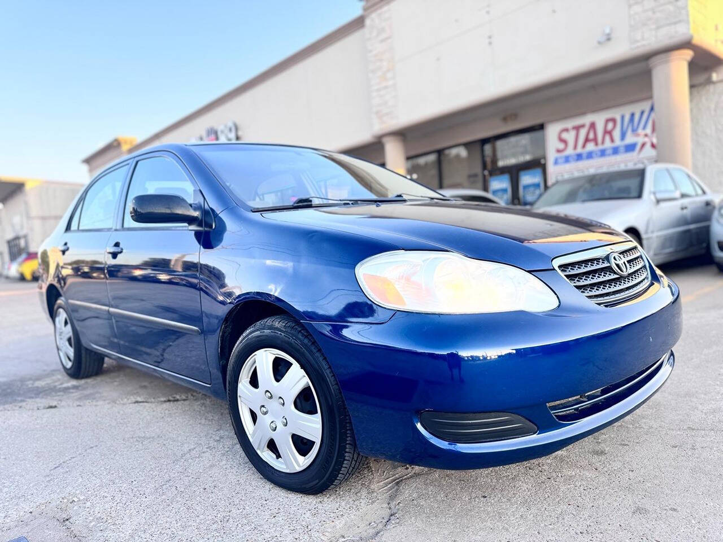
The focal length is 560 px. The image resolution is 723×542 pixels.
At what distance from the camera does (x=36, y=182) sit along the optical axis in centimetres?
3488

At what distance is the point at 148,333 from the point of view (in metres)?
2.99

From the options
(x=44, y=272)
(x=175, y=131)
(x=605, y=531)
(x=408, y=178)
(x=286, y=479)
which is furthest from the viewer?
(x=175, y=131)

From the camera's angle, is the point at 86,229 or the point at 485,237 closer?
the point at 485,237

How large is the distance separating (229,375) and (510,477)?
1.23 m

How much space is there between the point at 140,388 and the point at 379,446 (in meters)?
2.62

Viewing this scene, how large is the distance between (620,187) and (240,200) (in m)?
5.56

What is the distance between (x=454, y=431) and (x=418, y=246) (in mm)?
633

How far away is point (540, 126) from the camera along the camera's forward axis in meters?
13.1

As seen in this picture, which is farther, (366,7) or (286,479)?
(366,7)

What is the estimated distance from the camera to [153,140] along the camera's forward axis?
2605 centimetres

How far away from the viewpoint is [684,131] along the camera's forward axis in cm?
950

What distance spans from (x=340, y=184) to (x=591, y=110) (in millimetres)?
10578

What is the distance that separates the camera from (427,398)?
5.73ft

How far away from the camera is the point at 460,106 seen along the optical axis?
1252 centimetres

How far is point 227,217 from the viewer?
2.48 m

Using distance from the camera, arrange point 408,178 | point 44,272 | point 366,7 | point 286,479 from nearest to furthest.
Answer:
point 286,479 < point 408,178 < point 44,272 < point 366,7

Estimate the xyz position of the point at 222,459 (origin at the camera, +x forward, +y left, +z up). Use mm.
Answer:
(2580, 647, -876)

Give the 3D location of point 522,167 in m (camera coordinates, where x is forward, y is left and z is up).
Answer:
(13.79, -4.01, 2.56)

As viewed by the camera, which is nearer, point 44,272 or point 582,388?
point 582,388

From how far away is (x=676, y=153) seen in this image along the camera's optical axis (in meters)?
9.55

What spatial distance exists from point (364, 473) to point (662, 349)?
1299 mm

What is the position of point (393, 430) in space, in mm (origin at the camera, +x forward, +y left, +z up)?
(1840, -108, -529)
